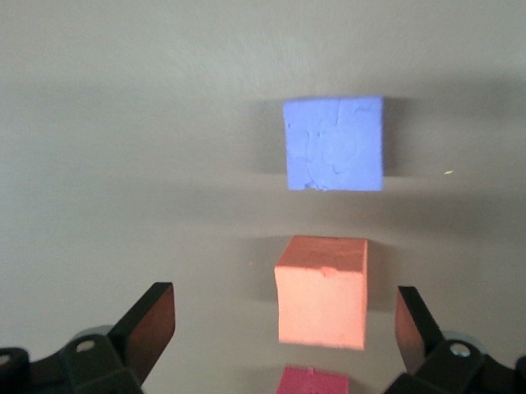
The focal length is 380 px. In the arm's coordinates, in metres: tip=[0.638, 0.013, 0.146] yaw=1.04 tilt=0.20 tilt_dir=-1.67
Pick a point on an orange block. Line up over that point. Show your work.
Orange block: at (320, 271)
Where the gripper would land: (329, 209)
Offset right in the picture ≈ 0.001 m
Offset up in the picture ≈ -0.027 m
Picture right, in the arm's axes = (cos(yaw), sin(yaw)) = (cos(1.04), sin(1.04)) = (0.506, 0.862)
Picture up, in the arm's axes = (-sin(yaw), cos(yaw)) = (-0.862, 0.506)
Move = offset right * picture right + offset up * picture up = 0.001 * (0.506, 0.862) + (-0.027) * (-0.862, 0.506) = (0.024, -0.013) m
New position = tip + move = (0.638, 0.013) + (0.024, -0.013) = (0.662, 0.000) m
Distance to move = sqrt(0.024^2 + (-0.013)^2) = 0.027 m
Lined up to begin with (within 0.02 m)? 0.027 >= 0.02, so no
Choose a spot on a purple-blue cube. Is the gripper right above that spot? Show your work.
Purple-blue cube: at (333, 133)
Where the gripper would land: (329, 209)
Offset right in the picture ≈ 0.011 m
Offset up in the picture ≈ 0.068 m
Picture right, in the arm's axes = (cos(yaw), sin(yaw)) = (cos(1.04), sin(1.04)) = (0.506, 0.862)
Picture up, in the arm's axes = (-sin(yaw), cos(yaw)) = (-0.862, 0.506)
Move = offset right * picture right + offset up * picture up = 0.011 * (0.506, 0.862) + 0.068 * (-0.862, 0.506) = (-0.053, 0.044) m
New position = tip + move = (0.638, 0.013) + (-0.053, 0.044) = (0.585, 0.057) m
Distance to move = sqrt((-0.053)^2 + 0.044^2) = 0.069 m
Lined up (within 0.02 m)? 0.069 >= 0.02, so no
